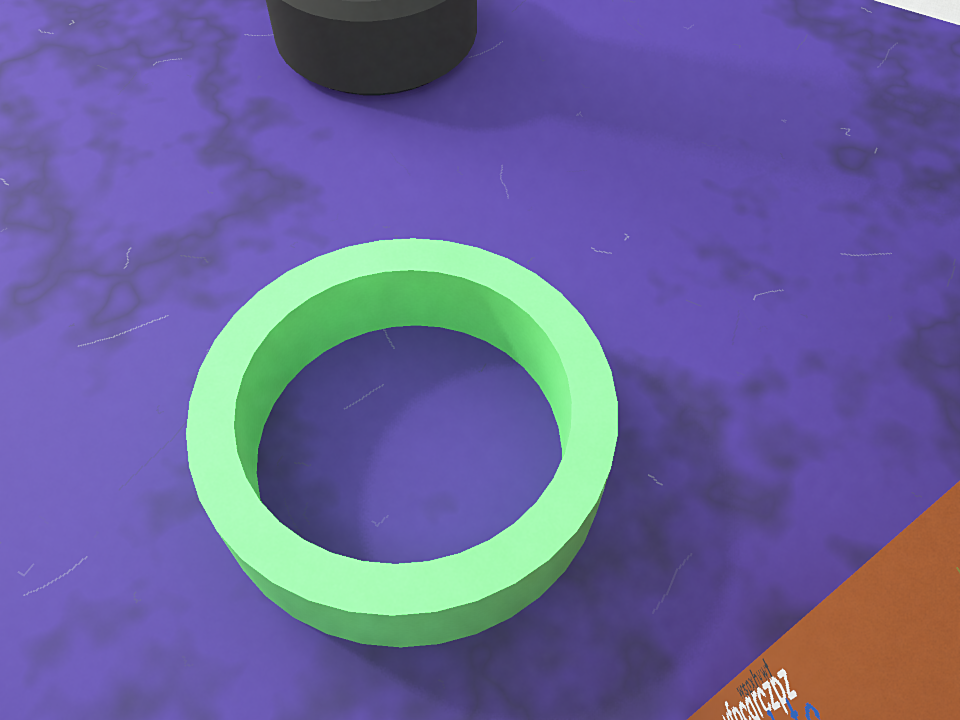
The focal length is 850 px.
<question>Could you tell me how far apart point [237, 171] and point [27, 319] really are in centimetres?</question>
<answer>7.5</answer>
<question>i need the depth for point [237, 171]
(Unit: centimetres)</question>
<answer>26.4</answer>
<question>Camera-to-point [27, 319] range in centimetres?</question>
<answer>23.3</answer>
<question>Is point [470, 344] farther from the camera than point [399, 103], or is it the other way around?</question>
<answer>point [399, 103]</answer>
<question>When you look at this picture and think about how far things are from the camera, which would you say is nearer, point [333, 87] or point [937, 512]?</question>
<answer>point [937, 512]</answer>
<question>how about point [570, 469], is it farther than 10 cm from the camera</question>
<answer>Yes</answer>
